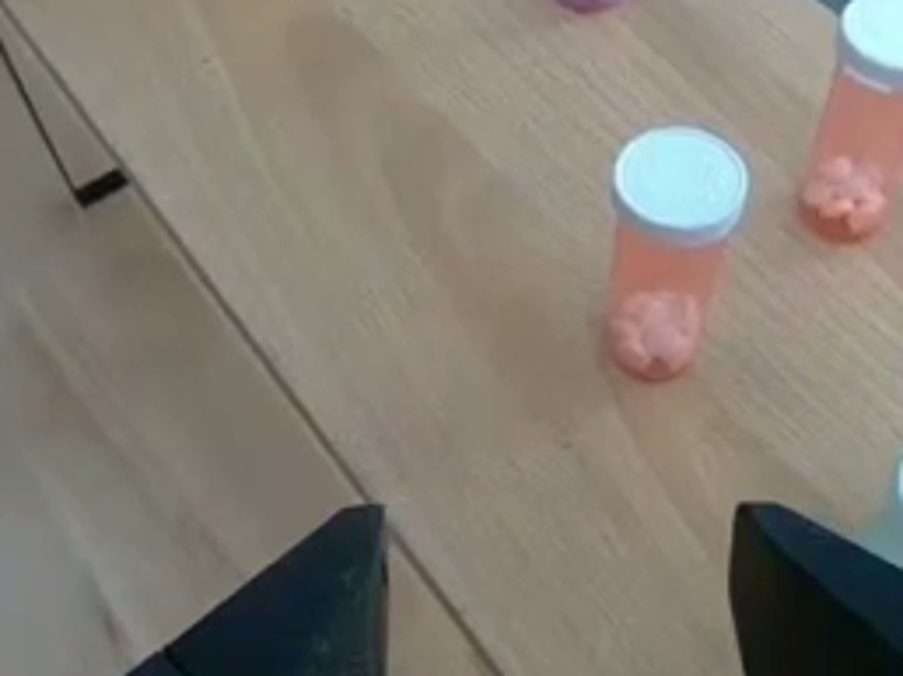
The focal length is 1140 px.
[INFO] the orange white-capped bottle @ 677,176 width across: 0.022 meters
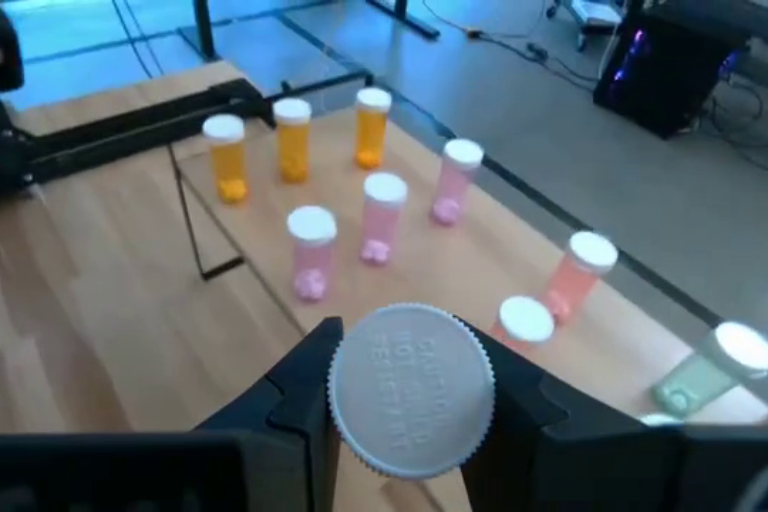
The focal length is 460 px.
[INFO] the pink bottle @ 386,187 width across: 0.022 meters
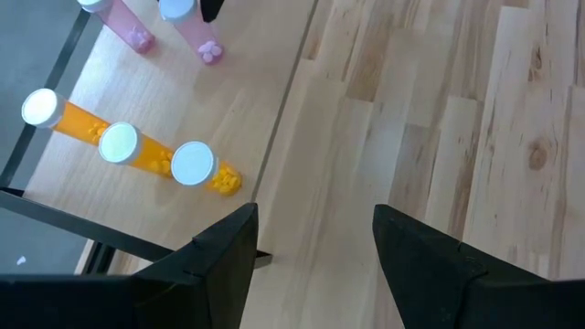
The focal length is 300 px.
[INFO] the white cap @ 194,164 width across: 0.026 meters
